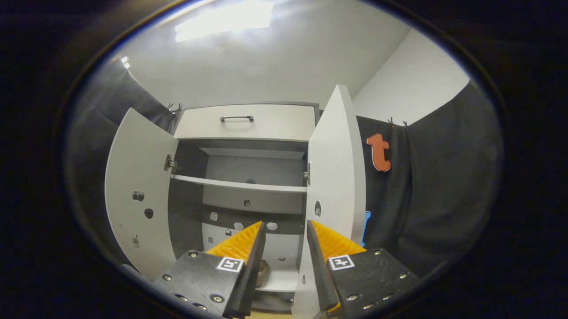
lens-to-slim metal handle at (236, 118) distance: 41cm
pixel (233, 240) / the slim metal handle at (236, 118) distance: 41cm
lens-to-pixel (344, 202) distance: 14cm
pixel (222, 182) depth (from camera): 39cm
line length pixel (266, 148) to pixel (338, 254): 42cm
